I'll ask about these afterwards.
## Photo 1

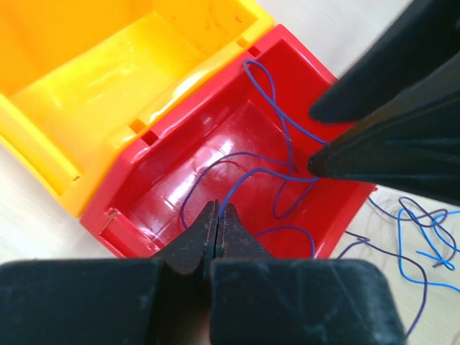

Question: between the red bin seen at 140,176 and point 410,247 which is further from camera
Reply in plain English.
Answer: Between the red bin seen at 140,176 and point 410,247, the greater distance from the camera belongs to point 410,247.

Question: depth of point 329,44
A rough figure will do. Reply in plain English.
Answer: Point 329,44 appears at a camera distance of 30 centimetres.

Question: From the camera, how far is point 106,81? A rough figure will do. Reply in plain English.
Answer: The camera sees point 106,81 at a depth of 23 centimetres.

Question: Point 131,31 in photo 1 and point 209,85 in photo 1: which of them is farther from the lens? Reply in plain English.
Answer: As for point 131,31 in photo 1 and point 209,85 in photo 1, the farther away is point 131,31 in photo 1.

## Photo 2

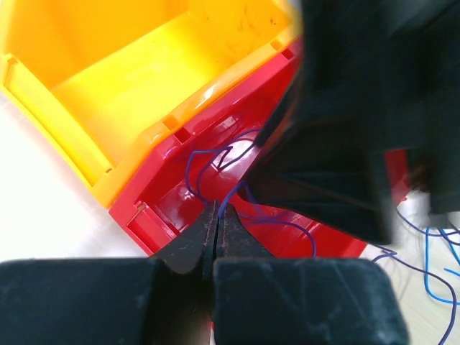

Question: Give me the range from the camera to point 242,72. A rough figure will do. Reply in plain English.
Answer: From the viewpoint of this photo, point 242,72 is 17 centimetres away.

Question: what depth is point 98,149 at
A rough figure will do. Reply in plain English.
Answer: From where the picture was taken, point 98,149 is about 17 centimetres away.

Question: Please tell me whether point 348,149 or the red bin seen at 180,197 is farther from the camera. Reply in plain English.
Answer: Between the red bin seen at 180,197 and point 348,149, the one that lies farther from the camera is the red bin seen at 180,197.

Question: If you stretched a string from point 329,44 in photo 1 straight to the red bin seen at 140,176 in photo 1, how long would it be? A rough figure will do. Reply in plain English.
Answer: A string stretched from point 329,44 in photo 1 to the red bin seen at 140,176 in photo 1 would measure 26 centimetres.

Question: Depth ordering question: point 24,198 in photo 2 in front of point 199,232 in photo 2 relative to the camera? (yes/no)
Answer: No

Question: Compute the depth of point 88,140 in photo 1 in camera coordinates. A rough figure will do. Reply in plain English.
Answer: Relative to the camera, point 88,140 in photo 1 sits at a depth of 21 centimetres.

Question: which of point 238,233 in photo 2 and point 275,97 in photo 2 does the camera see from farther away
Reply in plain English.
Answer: Between point 238,233 in photo 2 and point 275,97 in photo 2, the greater distance from the camera belongs to point 275,97 in photo 2.

